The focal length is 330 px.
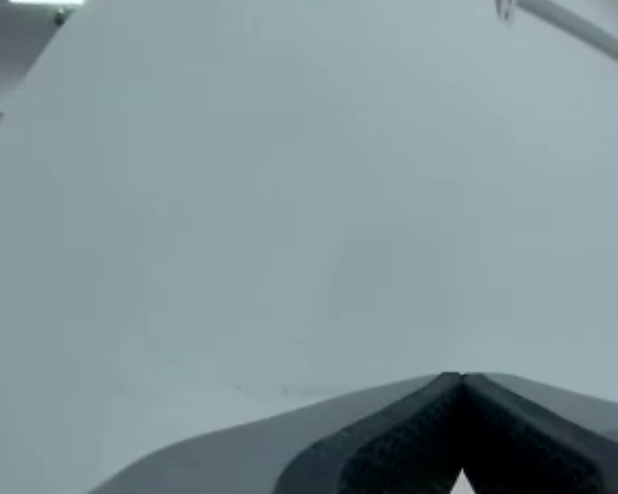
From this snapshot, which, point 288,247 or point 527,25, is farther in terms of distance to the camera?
point 527,25

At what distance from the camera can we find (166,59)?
1.990ft

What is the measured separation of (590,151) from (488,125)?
1.016ft

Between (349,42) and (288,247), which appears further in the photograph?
(349,42)

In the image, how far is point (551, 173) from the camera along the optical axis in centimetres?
55.5

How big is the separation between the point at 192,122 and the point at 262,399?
1.452 ft

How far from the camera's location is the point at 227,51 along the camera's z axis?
61.3cm

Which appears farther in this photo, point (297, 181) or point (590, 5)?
point (590, 5)

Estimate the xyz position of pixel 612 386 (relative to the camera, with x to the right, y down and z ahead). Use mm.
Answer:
(553, 305, 437)

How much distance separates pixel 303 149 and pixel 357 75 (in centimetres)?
20.3

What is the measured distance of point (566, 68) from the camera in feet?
2.125

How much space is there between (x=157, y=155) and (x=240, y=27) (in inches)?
12.36

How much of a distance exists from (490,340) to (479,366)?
48 mm

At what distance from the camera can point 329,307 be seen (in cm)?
49.5

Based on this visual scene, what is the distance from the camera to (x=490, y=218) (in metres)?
0.529

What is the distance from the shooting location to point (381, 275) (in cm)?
50.5

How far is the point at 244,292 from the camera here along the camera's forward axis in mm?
501

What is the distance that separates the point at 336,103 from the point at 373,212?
0.730 feet

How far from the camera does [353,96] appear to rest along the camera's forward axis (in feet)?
1.933

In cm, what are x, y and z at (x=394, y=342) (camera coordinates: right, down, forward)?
(12.0, 14.6, 48.0)

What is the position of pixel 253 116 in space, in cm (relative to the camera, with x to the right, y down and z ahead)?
(-10.5, -22.0, 57.4)
